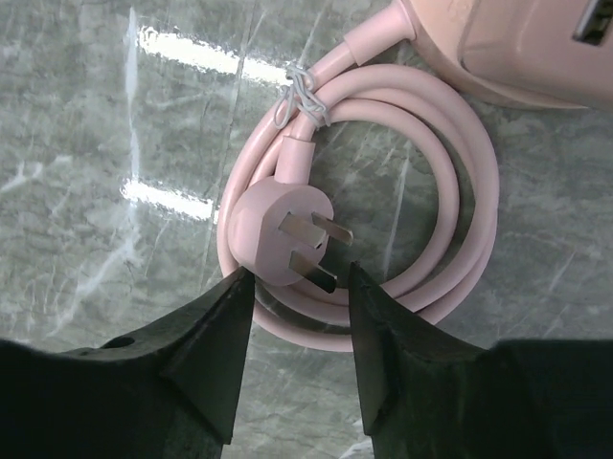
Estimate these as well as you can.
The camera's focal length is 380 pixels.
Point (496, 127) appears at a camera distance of 12.9 cm.
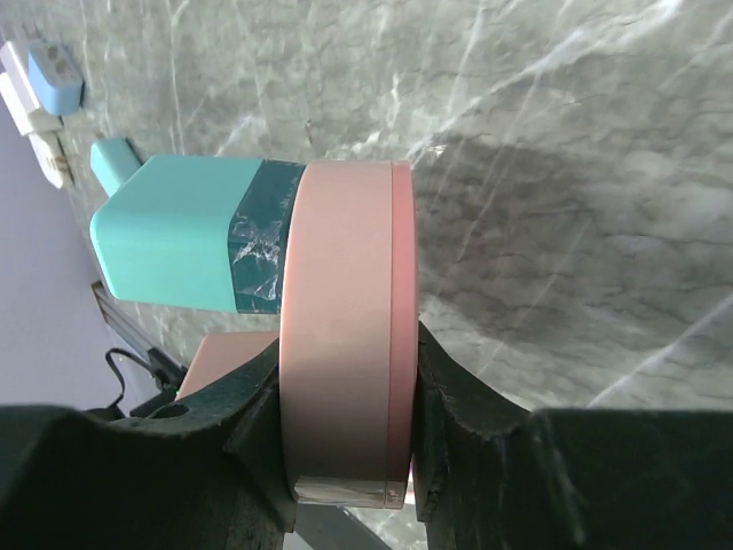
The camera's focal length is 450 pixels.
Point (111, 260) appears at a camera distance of 10.1 cm.
